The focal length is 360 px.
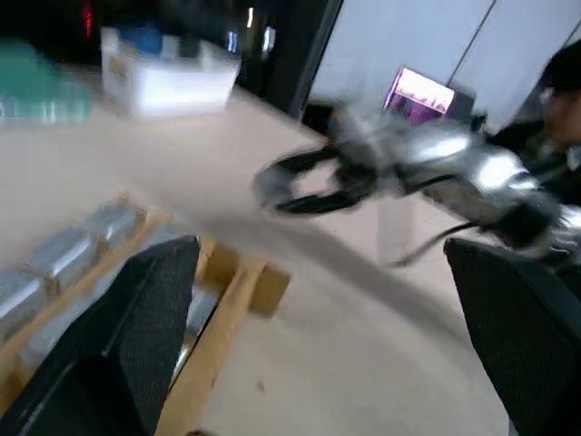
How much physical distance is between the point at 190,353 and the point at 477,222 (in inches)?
10.65

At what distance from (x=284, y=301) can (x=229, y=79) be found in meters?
0.507

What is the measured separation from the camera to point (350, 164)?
12.21 inches

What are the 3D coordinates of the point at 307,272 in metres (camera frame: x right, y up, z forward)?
(0.016, -0.052, 0.368)

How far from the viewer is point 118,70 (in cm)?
52.5

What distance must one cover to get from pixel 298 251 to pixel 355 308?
0.087 meters

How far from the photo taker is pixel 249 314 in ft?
0.973

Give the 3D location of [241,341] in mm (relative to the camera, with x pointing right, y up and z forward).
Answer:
(-38, -91, 272)

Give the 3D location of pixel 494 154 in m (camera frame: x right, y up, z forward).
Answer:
(0.173, 0.057, 0.305)

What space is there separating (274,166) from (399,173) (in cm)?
13.4

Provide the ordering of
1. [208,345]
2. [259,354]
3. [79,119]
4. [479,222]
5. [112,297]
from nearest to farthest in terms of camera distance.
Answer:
[112,297] → [208,345] → [259,354] → [479,222] → [79,119]

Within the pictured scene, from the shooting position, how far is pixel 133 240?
0.263 m

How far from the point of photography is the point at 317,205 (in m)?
0.341

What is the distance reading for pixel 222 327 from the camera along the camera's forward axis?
0.233 meters

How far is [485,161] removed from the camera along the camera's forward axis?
29.9 cm

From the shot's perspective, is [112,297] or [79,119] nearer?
[112,297]

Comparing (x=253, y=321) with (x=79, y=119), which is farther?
(x=79, y=119)

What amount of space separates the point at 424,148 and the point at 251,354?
20.9 centimetres

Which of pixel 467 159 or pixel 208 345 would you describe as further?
pixel 467 159

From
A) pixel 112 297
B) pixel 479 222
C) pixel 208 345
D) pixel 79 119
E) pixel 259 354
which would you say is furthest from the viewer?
pixel 79 119

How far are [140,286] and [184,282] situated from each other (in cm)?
2.3

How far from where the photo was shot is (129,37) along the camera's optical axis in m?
0.541

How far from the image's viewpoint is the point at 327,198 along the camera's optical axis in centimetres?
33.9
